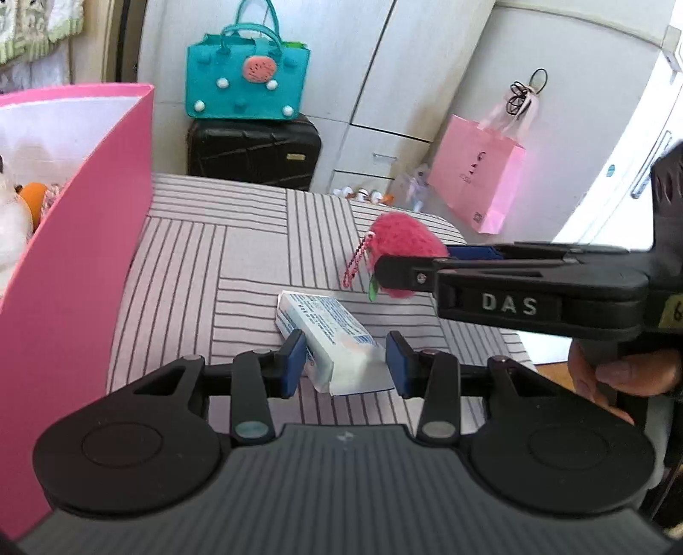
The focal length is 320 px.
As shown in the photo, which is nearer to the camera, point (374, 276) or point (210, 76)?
point (374, 276)

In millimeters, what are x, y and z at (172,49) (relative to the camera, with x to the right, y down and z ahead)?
(-478, -596, 643)

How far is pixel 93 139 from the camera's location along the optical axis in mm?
190

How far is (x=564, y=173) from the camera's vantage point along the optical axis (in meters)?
0.602

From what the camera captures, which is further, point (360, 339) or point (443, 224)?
point (443, 224)

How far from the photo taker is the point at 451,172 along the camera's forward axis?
35.57 inches

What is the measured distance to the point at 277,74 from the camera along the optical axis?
0.658 meters

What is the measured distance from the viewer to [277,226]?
28.5 cm

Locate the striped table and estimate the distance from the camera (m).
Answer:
(205,264), 0.229 m

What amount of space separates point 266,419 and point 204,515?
2.9cm

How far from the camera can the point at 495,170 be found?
0.734 m

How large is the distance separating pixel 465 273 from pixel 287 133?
0.749 metres

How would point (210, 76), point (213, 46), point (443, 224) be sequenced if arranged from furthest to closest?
point (210, 76) > point (213, 46) > point (443, 224)

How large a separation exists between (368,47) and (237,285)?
0.902 metres

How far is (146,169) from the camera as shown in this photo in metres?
0.215

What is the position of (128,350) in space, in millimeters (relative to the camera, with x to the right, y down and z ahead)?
(-133, 54, 159)

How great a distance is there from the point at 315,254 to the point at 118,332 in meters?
0.172

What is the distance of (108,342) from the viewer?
0.148 meters

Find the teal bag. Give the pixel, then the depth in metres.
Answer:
(247, 81), 0.646 metres
